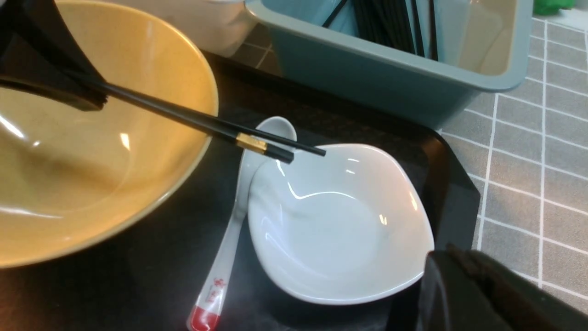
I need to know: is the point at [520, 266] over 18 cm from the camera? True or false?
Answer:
True.
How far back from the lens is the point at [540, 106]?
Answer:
42.9 cm.
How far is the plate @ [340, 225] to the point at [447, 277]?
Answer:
22.8 cm.
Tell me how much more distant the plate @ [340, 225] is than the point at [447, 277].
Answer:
22.8 cm.
